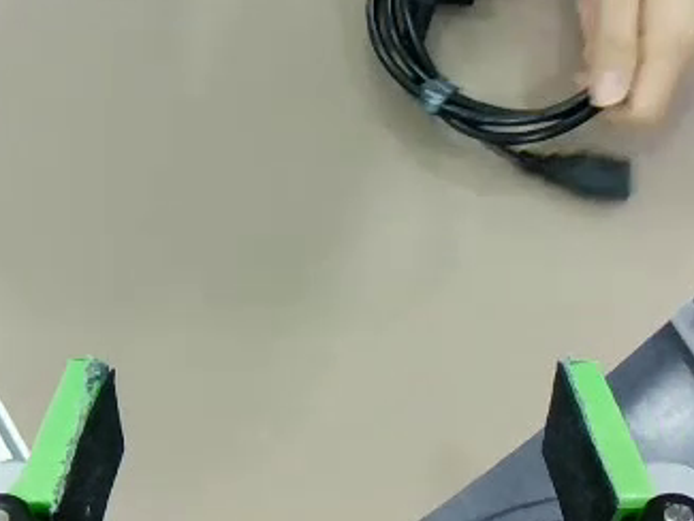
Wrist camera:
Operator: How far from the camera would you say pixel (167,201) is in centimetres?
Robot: roughly 37.3 centimetres
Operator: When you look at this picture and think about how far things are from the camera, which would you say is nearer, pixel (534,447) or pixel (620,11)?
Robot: pixel (620,11)
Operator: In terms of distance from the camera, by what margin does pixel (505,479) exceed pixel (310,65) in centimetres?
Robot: roughly 87.0 centimetres
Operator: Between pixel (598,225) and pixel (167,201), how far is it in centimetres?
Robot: roughly 22.4 centimetres
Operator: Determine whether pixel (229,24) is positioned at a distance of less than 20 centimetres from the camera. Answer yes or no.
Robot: no
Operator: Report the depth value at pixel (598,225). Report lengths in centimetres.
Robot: roughly 39.5 centimetres
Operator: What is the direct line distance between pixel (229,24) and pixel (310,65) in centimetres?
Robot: roughly 5.0 centimetres
